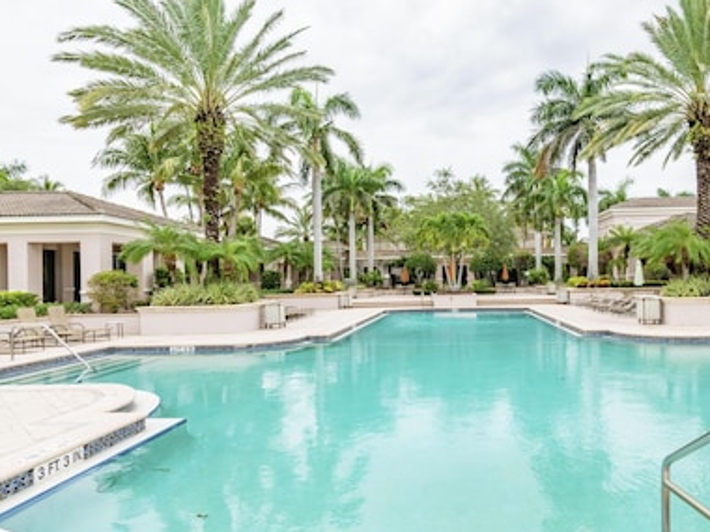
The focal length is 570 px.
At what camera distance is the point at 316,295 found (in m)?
28.9

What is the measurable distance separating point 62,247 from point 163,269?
5.57 meters

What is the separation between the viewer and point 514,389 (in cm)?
1034

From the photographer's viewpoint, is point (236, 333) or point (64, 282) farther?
point (64, 282)

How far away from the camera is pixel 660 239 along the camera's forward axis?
18048 millimetres

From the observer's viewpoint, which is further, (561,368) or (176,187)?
(176,187)

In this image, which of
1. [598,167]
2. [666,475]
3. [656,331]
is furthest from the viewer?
[598,167]

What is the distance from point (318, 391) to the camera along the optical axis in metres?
11.0

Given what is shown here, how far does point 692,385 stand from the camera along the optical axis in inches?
381

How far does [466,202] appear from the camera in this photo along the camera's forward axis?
1723 inches

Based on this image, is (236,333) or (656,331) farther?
(236,333)

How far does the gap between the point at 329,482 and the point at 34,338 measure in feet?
46.2

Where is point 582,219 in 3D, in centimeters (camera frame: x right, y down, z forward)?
(1612, -334, 3854)

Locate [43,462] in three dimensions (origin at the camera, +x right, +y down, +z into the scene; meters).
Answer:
(-3.01, 1.94, 6.15)

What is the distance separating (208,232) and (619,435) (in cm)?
1607

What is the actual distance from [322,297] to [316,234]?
3414 millimetres

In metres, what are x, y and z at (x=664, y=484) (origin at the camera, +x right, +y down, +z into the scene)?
(2.09, 1.49, 3.55)

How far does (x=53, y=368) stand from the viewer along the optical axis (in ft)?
46.9

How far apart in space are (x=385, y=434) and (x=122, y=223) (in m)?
21.3

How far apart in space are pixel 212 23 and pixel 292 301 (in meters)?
13.0

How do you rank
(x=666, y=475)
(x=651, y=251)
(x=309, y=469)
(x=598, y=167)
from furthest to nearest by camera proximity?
(x=598, y=167) → (x=651, y=251) → (x=309, y=469) → (x=666, y=475)

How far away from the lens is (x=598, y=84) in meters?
26.5

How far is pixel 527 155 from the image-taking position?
3707 centimetres
